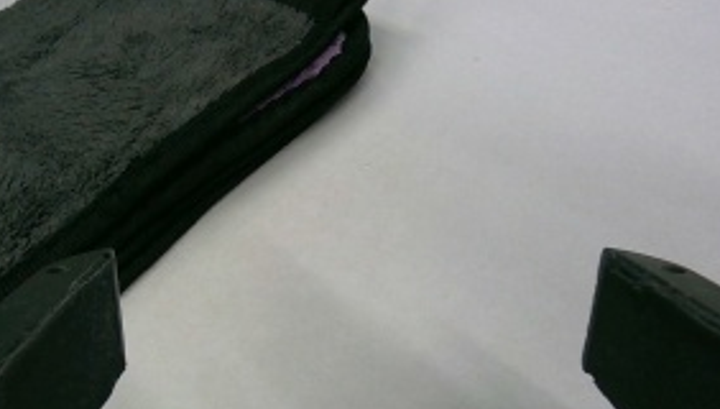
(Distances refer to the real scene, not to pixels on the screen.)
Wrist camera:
Determine the distance from the spot at 527,29 to the spot at 511,400.
13.9 cm
which is nearer, the spot at 259,256 or the spot at 611,108
the spot at 259,256
Tell me the distance between the camera and the spot at 511,400.
12.7 cm
